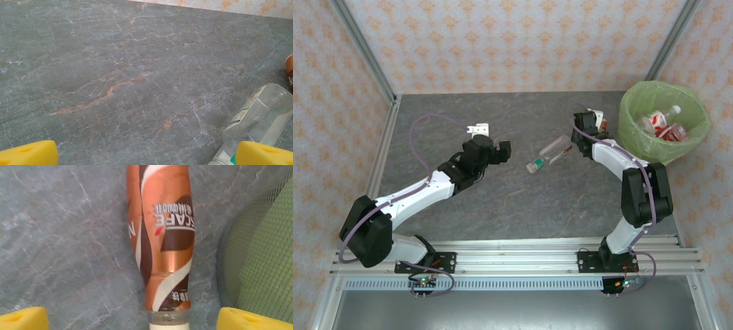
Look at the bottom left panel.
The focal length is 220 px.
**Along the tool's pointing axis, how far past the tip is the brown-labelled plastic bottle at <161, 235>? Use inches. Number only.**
3.4

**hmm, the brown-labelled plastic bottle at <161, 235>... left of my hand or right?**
right

